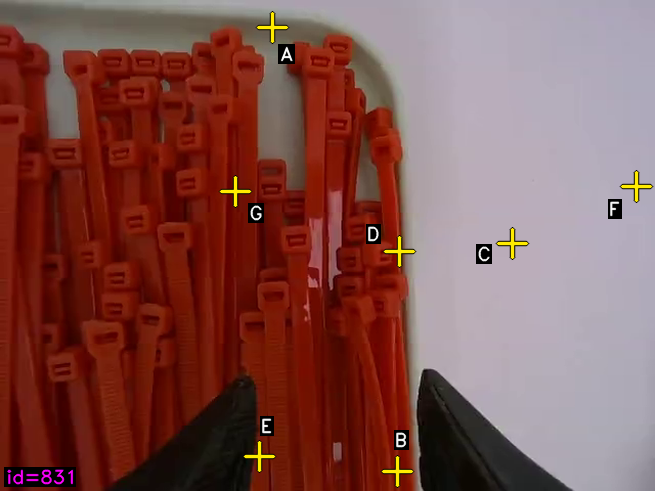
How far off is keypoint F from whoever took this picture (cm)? 16.6 centimetres.
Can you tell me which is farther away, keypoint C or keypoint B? Keypoint C.
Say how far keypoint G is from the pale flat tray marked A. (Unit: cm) 5.8 centimetres.
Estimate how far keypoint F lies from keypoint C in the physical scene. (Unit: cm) 6.4 centimetres.
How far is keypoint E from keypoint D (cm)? 7.6 centimetres.
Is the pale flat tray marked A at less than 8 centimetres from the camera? Nope.
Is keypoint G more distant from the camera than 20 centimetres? Nope.
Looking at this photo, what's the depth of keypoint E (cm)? 11.8 centimetres.
